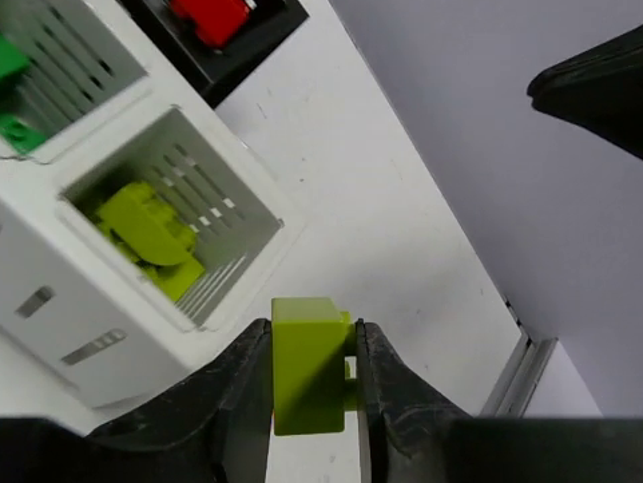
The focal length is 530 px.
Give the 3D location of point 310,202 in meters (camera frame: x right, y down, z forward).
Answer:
(-0.009, -0.034, 0.472)

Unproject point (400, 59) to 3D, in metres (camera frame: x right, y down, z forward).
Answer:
(0.095, -0.216, 0.637)

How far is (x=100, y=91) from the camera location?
0.860 ft

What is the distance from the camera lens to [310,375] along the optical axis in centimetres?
13.6

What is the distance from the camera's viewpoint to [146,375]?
9.04 inches

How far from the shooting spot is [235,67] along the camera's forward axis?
282 millimetres

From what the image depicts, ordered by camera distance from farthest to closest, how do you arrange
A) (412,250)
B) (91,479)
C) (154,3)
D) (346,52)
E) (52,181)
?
(346,52), (412,250), (154,3), (52,181), (91,479)

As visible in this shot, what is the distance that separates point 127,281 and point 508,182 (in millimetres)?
526

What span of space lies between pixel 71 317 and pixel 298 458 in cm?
21.8

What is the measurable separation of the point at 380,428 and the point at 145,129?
0.195 m

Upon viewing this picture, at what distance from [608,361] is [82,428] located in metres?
0.625

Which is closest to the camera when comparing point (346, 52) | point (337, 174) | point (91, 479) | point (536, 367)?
point (91, 479)

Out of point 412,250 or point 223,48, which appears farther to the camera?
point 412,250

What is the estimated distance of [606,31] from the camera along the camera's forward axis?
0.513m

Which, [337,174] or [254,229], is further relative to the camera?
[337,174]

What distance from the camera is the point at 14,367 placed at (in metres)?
0.281

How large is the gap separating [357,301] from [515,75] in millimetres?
312

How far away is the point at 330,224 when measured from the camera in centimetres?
48.0

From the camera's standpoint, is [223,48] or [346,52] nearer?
[223,48]

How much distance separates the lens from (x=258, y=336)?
0.126 meters

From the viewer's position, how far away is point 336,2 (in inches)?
25.48

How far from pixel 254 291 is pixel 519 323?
0.545 meters

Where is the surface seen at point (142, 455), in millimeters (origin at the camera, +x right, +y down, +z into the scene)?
(-16, 20, 47)
